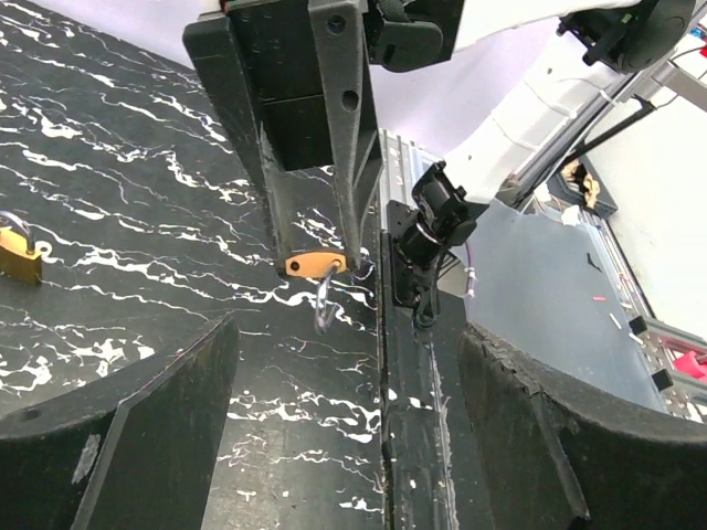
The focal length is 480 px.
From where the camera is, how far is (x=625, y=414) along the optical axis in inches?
2.95

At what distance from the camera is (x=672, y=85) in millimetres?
766

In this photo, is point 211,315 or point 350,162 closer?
point 350,162

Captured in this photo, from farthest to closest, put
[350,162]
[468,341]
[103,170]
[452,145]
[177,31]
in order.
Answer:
[452,145], [177,31], [103,170], [350,162], [468,341]

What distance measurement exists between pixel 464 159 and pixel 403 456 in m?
0.338

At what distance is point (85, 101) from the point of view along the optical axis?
59.3 cm

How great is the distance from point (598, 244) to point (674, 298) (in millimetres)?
1776

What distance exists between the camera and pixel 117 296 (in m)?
0.455

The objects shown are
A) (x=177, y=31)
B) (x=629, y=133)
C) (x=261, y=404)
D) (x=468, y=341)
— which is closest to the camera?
(x=468, y=341)

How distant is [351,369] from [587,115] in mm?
618

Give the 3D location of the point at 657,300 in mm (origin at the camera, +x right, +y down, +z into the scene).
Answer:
(1570, 185, 2448)

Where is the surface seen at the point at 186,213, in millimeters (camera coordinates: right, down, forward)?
(-194, -60, 555)

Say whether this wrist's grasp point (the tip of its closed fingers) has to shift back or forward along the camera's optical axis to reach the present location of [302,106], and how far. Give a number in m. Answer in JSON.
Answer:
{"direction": "forward", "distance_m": 0.104}

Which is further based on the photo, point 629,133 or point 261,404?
point 629,133

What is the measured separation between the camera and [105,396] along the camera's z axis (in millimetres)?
83

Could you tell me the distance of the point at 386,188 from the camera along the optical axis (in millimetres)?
773

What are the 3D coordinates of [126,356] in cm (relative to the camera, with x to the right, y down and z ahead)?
(-20.3, 8.2, 42.4)

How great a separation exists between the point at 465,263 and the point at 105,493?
70.1 cm

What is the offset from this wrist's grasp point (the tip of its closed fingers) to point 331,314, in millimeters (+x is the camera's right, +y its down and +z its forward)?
(-22, 38, 409)

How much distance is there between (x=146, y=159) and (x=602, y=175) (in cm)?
312.1

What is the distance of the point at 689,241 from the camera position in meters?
2.402

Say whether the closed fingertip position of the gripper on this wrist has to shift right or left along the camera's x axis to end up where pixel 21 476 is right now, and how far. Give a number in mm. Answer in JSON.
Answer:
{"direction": "left", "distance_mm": 34}

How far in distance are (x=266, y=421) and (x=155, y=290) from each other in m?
0.171

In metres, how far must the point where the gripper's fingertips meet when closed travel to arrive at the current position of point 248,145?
0.121

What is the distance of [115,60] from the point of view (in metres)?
0.666

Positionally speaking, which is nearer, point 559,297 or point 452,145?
point 559,297

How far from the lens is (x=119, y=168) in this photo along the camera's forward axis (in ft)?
1.812
